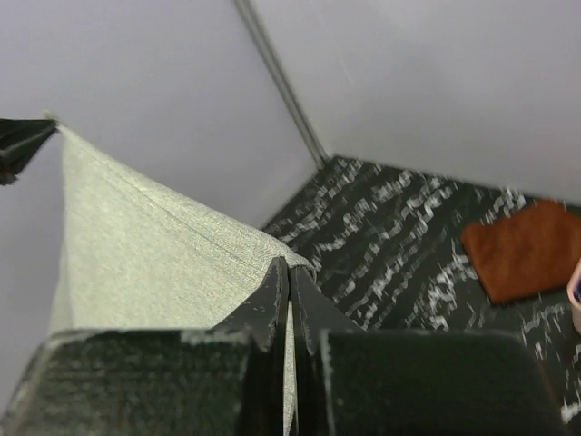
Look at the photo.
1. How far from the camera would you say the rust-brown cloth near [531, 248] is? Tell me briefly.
Around 57.6 centimetres.
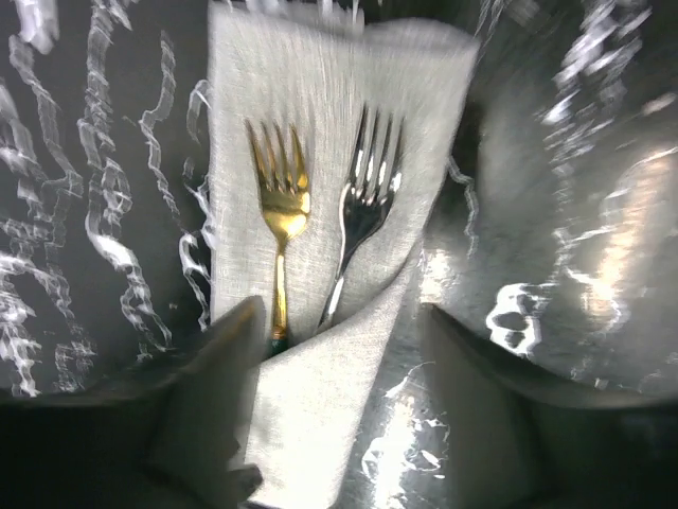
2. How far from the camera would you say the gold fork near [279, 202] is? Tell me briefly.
Around 18.6 centimetres.
